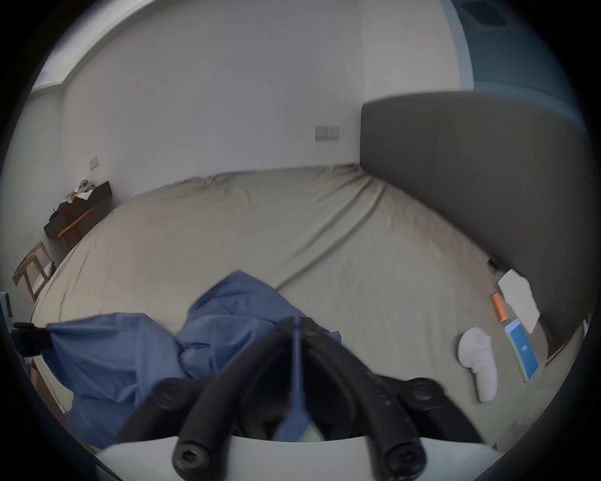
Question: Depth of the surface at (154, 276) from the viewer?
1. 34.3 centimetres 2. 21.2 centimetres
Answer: 1.

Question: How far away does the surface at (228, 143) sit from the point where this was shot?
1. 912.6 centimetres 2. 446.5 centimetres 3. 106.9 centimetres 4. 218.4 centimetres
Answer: 3.

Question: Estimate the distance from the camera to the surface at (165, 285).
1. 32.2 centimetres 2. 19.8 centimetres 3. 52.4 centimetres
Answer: 1.

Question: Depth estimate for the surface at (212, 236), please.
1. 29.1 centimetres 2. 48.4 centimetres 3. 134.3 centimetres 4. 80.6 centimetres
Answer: 2.

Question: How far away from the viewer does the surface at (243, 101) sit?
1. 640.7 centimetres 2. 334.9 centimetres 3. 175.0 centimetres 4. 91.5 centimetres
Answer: 4.

